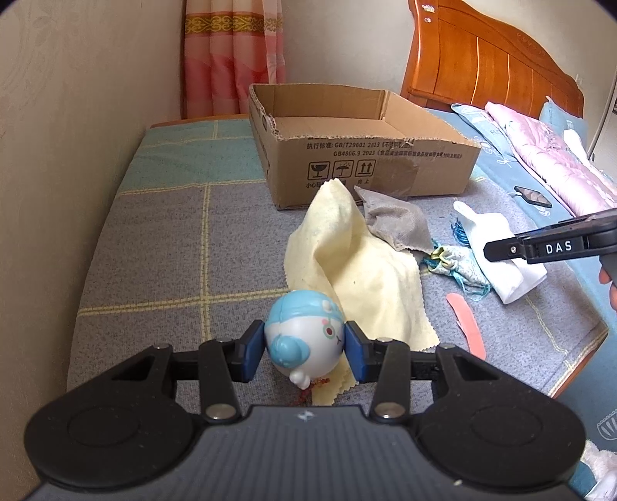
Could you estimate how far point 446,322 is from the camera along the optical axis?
8.14 inches

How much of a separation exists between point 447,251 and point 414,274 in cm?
4.7

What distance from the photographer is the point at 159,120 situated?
49.1 cm

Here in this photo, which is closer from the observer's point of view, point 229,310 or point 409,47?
point 229,310

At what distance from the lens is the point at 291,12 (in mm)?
860

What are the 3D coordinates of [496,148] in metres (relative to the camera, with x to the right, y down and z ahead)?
(0.756, -0.438, 0.891)

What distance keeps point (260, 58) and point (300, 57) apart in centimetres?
43.8

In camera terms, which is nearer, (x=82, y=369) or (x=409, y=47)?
(x=82, y=369)

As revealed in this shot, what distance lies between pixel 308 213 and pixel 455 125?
1127mm

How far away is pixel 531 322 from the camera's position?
0.210 m

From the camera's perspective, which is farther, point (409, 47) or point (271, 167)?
point (409, 47)

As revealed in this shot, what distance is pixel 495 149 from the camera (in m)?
0.885

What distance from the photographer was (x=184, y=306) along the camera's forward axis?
195 mm

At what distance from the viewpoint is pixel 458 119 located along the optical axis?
1.066 m

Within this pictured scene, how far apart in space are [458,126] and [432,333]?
114.4 cm

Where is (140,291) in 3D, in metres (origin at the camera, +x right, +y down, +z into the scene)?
(-0.129, 0.025, 0.199)

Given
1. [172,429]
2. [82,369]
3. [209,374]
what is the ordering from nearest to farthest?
1. [172,429]
2. [209,374]
3. [82,369]

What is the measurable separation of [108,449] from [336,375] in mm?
145

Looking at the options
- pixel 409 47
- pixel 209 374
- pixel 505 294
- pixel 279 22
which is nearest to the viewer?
pixel 209 374

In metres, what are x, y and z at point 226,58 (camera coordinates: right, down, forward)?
(-0.224, -0.574, 0.655)

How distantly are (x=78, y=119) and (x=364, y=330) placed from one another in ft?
1.063

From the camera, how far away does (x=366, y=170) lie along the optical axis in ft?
0.878

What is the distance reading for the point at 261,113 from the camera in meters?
0.276
